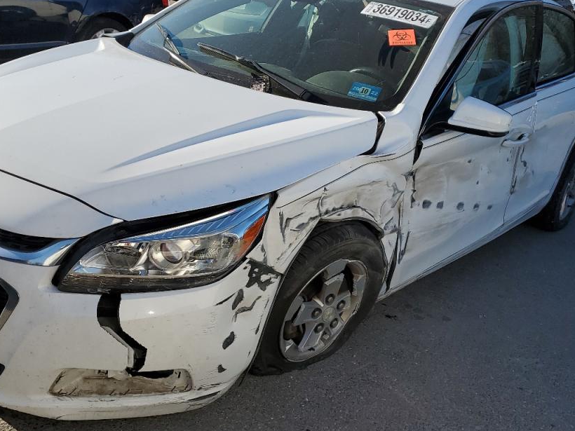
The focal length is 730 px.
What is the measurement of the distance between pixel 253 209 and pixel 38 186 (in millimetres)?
712

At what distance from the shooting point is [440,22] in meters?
3.54

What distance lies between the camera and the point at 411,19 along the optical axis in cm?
358

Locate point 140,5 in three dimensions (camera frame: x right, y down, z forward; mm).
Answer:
(-1570, -2250, 7663)

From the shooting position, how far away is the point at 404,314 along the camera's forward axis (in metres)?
3.89

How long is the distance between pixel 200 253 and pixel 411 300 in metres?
1.96

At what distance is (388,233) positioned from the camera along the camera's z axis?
319 cm

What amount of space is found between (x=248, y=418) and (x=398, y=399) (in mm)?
691

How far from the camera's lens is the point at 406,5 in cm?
366

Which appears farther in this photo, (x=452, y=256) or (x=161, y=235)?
(x=452, y=256)

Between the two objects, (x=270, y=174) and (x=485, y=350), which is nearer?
(x=270, y=174)

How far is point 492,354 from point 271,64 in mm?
1792

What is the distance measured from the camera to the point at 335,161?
111 inches

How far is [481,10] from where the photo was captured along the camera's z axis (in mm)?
3738

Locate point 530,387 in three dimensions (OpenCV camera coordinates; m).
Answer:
(1.11, 0.79, 3.44)

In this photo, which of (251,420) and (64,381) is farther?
(251,420)

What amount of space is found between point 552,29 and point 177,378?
3.42 meters

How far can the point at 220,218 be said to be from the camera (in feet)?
7.91

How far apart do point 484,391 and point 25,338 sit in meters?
2.07

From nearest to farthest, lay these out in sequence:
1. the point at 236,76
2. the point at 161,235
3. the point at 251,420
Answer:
1. the point at 161,235
2. the point at 251,420
3. the point at 236,76

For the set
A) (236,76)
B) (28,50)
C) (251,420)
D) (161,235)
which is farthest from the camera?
(28,50)

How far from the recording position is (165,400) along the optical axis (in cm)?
247

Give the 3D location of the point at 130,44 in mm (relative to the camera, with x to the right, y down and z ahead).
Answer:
(-845, -922, 3867)
